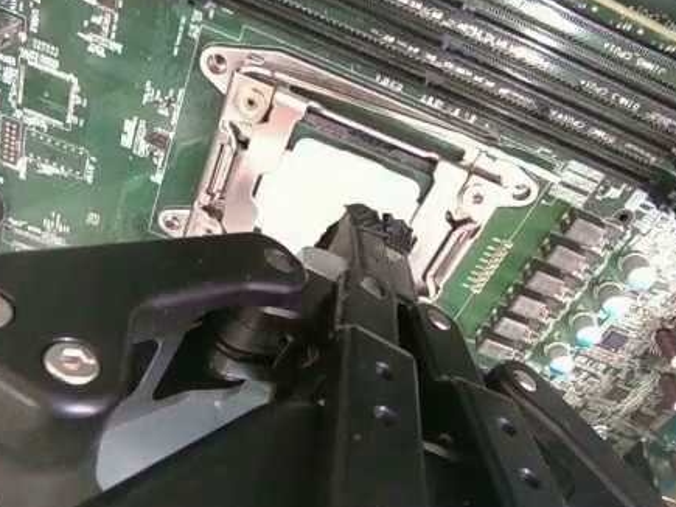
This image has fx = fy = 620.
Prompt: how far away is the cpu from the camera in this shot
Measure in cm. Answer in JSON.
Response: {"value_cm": 17.8}

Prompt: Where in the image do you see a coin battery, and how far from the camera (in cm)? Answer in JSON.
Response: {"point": null, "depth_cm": null}

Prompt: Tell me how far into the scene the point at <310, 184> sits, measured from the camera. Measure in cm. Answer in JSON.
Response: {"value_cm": 18.0}

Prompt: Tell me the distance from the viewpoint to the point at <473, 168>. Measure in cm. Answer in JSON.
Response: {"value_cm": 17.9}

